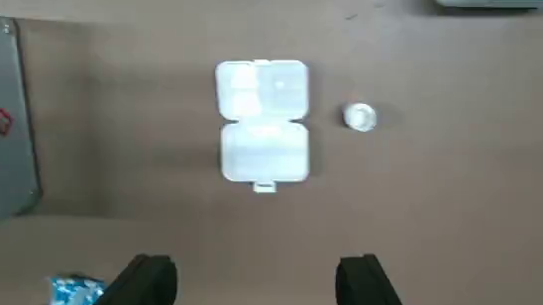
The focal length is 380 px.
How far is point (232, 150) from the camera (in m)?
0.496
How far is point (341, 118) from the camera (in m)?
0.499
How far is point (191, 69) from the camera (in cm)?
49.0
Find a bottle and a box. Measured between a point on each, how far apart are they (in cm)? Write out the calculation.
Bottle: pixel (359, 116), depth ≈ 46.8 cm
Box: pixel (263, 123), depth ≈ 49.0 cm
Gap in the image plane ≈ 11.8 cm
Depth gap = 49.0 - 46.8 = 2.2 cm
Distance = sqrt(gap in the image plane^2 + depth gap^2) = sqrt(11.8^2 + 2.2^2) = 12.0 cm
